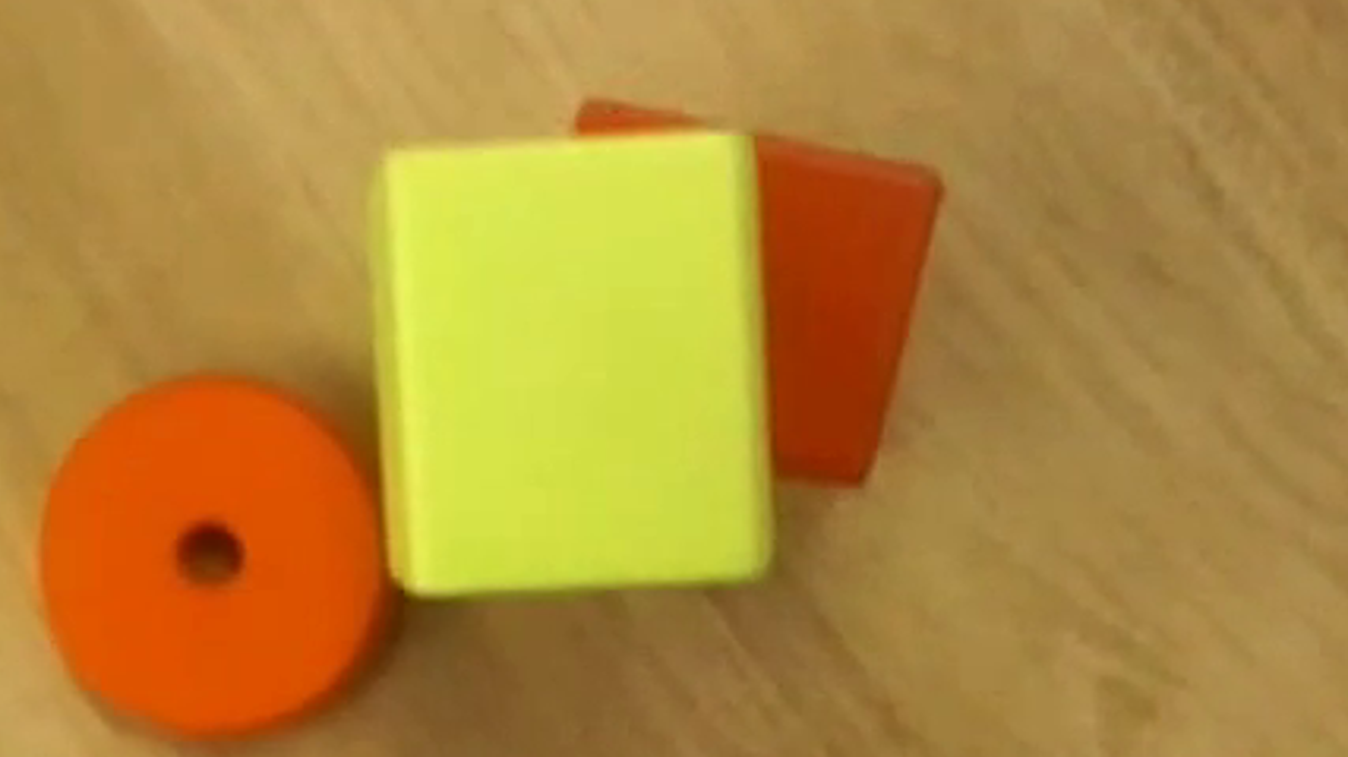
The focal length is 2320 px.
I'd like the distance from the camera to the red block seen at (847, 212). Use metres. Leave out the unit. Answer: 0.20
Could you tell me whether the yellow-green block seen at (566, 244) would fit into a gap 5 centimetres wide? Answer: yes
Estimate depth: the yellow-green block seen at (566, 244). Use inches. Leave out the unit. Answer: 7
